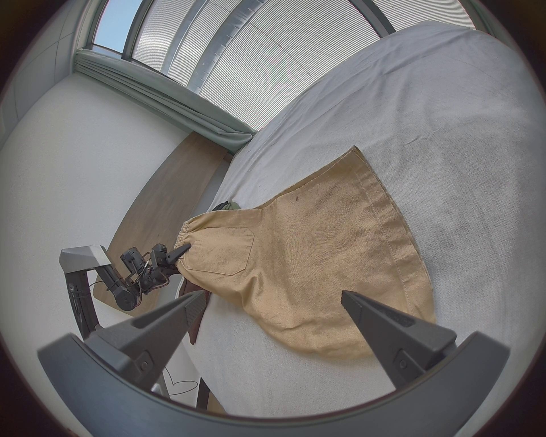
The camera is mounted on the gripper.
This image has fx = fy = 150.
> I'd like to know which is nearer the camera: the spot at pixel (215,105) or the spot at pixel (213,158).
The spot at pixel (215,105), it seems.
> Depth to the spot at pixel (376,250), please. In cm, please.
Estimated at 13.8 centimeters.
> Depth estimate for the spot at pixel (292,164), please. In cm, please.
About 37.5 centimeters from the camera.
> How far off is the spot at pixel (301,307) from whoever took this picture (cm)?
Maybe 17.4 centimeters.
